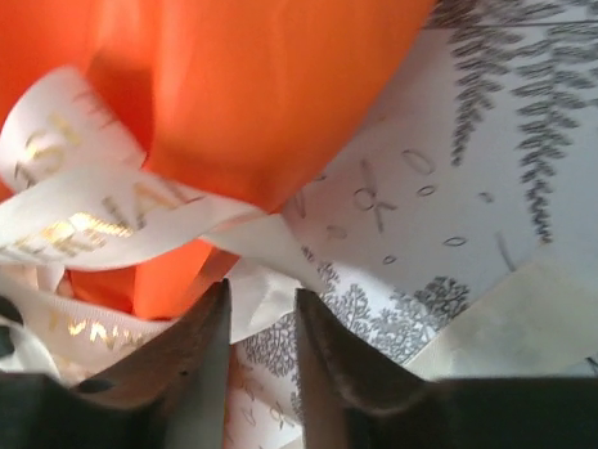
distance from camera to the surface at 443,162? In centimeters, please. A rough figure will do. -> around 13 cm
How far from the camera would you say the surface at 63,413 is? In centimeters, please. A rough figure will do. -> around 4 cm
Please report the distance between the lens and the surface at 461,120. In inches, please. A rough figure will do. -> around 5 in
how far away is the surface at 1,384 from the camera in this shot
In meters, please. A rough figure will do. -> around 0.03 m
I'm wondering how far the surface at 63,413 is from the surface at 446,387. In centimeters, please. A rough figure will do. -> around 3 cm
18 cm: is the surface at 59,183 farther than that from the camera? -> no
